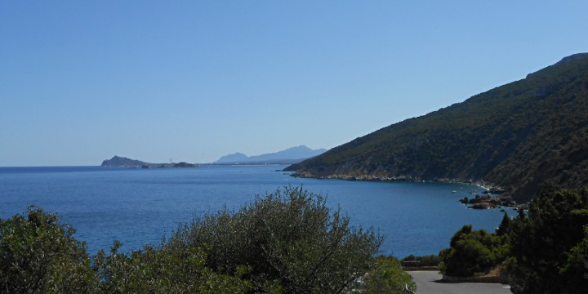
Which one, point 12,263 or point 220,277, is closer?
point 12,263

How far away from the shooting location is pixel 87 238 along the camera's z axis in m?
55.8

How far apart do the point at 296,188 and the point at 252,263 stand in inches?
126

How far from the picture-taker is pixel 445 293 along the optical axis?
2770 centimetres

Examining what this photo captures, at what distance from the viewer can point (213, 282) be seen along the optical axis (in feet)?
37.4

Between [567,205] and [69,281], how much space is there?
2001 cm

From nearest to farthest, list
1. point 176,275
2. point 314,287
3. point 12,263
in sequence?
point 12,263, point 176,275, point 314,287

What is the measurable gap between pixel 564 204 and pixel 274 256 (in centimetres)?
1372

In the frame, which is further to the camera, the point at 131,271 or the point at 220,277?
the point at 220,277

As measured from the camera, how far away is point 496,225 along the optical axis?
70.6m

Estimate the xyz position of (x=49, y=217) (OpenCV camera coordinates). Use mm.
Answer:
(-6659, 1923, 14508)

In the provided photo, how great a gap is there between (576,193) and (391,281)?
8775 mm

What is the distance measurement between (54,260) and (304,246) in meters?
7.20

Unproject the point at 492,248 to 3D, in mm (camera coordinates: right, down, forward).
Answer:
(13470, 6887, 36094)

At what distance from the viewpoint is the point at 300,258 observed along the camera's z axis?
15391 mm

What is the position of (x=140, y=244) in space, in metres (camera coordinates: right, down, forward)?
(-14.05, 8.95, 48.88)

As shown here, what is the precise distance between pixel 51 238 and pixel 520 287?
20840mm

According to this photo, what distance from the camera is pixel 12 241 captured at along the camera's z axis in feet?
31.1

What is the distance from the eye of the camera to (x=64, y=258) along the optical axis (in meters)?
10.8

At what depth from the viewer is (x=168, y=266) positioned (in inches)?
454

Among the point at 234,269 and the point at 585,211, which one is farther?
the point at 585,211

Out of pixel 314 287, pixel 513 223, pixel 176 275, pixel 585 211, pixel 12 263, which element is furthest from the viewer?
pixel 513 223

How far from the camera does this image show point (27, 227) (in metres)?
10.8
